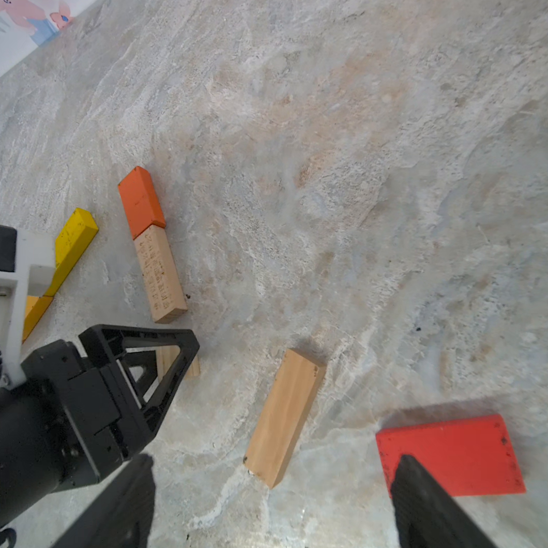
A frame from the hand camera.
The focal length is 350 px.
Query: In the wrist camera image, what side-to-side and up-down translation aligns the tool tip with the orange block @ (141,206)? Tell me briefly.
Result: 4.7 inches left and 0.1 inches up, roughly.
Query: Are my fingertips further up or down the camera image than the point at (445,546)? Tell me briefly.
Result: In the camera image, the fingertips appear further up.
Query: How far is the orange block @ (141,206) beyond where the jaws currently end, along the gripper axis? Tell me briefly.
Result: The orange block @ (141,206): 9.2 inches.
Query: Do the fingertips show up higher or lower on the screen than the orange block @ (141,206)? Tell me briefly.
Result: In the image, the fingertips appear lower than the orange block @ (141,206).
